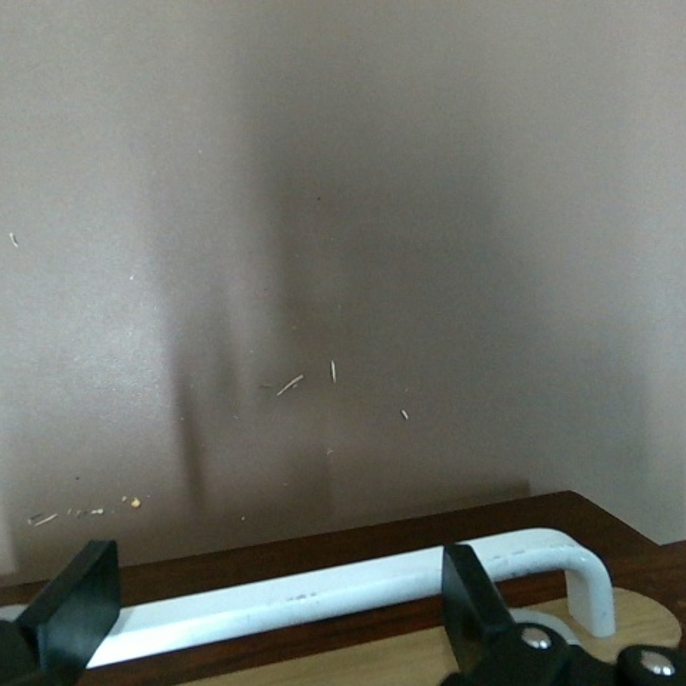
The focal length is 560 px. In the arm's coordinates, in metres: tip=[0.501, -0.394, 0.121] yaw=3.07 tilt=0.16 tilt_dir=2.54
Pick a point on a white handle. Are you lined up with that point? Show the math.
White handle: at (355, 595)
Spot straight below the gripper: (259, 425)
Error right in the image ~ 0.021 m
Error up in the image ~ -0.008 m
Image right, in the arm's axes = (cos(yaw), sin(yaw)) = (cos(3.07), sin(3.07)) = (-0.997, 0.072)
Image up, in the arm's axes = (-sin(yaw), cos(yaw)) = (-0.072, -0.997)
Move = error right * image right + error up * image up = 0.021 * (-0.997, 0.072) + (-0.008) * (-0.072, -0.997) = (-0.020, 0.009) m
New position = tip + move = (0.501, -0.394) + (-0.020, 0.009) = (0.481, -0.385) m
Distance to move = sqrt((-0.020)**2 + 0.009**2) = 0.022 m
Lined up (within 0.02 m)? 0.022 >= 0.02, so no
